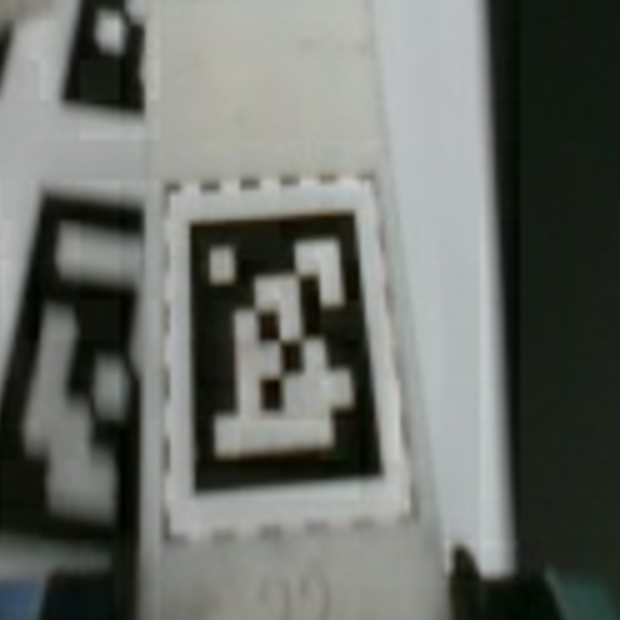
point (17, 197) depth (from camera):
16.3 cm
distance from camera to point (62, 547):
14.0 cm
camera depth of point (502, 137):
18.3 cm
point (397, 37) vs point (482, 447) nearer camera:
Point (482, 447)
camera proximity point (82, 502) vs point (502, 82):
Point (82, 502)
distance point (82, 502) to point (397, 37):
9.6 cm
